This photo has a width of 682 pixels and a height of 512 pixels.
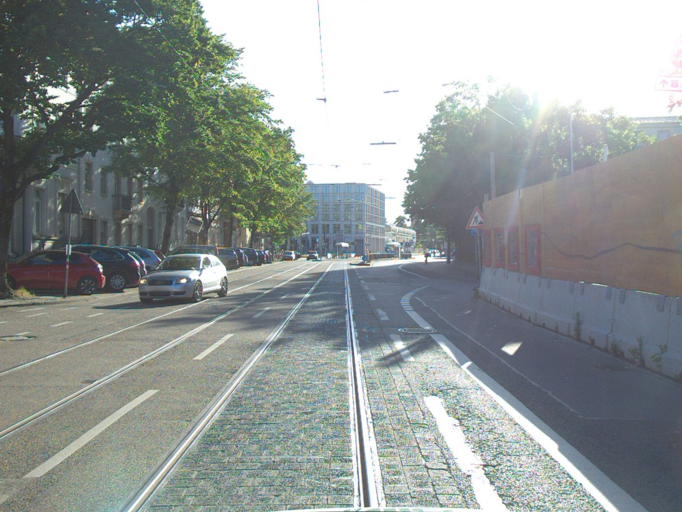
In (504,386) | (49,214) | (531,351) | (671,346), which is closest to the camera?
(504,386)

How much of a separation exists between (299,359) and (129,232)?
41.6 meters

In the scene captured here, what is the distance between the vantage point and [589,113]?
35.0 meters

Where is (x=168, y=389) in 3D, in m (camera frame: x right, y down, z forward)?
(-1.86, 1.37, 7.49)

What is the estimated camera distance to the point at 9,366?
8.98 m

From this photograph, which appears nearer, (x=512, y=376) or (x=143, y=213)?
(x=512, y=376)

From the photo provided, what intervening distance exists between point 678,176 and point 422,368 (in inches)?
161

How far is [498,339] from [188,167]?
31887 mm

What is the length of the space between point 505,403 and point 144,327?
855 centimetres

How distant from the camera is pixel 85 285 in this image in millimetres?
23795

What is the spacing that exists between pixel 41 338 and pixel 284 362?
4940 mm

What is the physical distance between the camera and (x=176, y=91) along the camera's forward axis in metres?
20.6

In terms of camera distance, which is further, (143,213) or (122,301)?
(143,213)

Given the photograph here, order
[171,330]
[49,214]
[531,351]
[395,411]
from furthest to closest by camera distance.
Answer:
[49,214] → [171,330] → [531,351] → [395,411]

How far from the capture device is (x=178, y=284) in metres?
20.4

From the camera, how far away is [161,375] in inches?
325

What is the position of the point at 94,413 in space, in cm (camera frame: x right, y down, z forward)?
(-228, 139, 648)

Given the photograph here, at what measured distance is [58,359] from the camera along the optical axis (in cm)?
960

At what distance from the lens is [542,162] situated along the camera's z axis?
34.7 m

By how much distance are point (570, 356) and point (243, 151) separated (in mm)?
33046

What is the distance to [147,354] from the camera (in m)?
10.1

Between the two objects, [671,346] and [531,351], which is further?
[531,351]

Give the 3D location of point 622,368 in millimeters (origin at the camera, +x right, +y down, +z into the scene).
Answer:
(3815, 1450, 9241)
